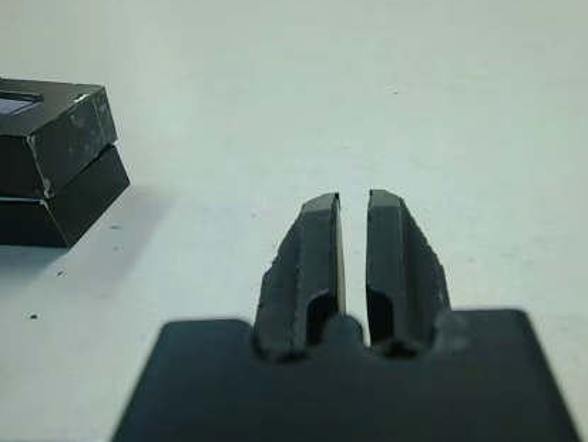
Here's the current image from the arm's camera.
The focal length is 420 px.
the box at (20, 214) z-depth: 17.8 centimetres
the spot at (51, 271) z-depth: 17.5 centimetres
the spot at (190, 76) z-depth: 33.7 centimetres
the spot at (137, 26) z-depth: 47.0 centimetres
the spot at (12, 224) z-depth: 18.3 centimetres
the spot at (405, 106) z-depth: 26.2 centimetres
